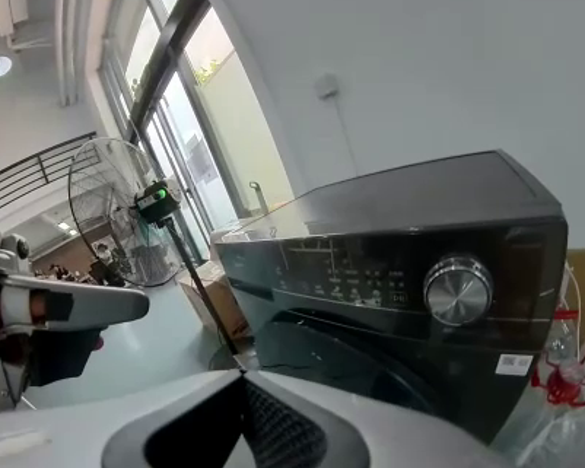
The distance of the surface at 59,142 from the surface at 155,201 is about 4169 mm.
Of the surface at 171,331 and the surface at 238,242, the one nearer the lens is the surface at 238,242.
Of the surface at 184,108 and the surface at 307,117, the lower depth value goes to the surface at 307,117.
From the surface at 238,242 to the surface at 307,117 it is 831 mm.
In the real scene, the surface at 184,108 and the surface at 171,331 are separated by 2227 mm, point to point.
